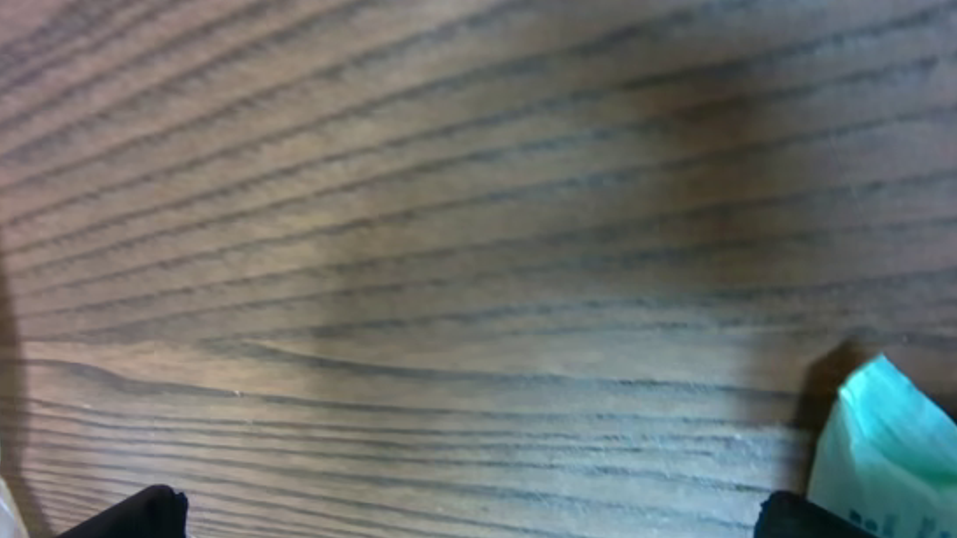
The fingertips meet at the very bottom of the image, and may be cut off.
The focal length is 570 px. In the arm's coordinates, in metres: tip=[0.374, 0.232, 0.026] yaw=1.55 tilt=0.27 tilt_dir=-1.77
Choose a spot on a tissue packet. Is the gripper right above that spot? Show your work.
Tissue packet: at (956, 505)
Spot straight below the gripper: (525, 417)
Error right in the image: about 0.072 m
Error up in the image: about 0.008 m (measured parallel to the ground, though from here the point appears below the landing spot)
Image right, in the arm's axes = (cos(yaw), sin(yaw)) = (cos(1.55), sin(1.55)) = (0.021, 1.000)
Image up, in the arm's axes = (-sin(yaw), cos(yaw)) = (-1.000, 0.021)
Move = error right * image right + error up * image up = 0.072 * (0.021, 1.000) + 0.008 * (-1.000, 0.021) = (-0.006, 0.072) m
Target = tip + move = (0.374, 0.232) + (-0.006, 0.072) = (0.368, 0.304) m
Length of the move = sqrt((-0.006)^2 + 0.072^2) = 0.072 m
Lined up (within 0.02 m)? 0.072 >= 0.02, so no
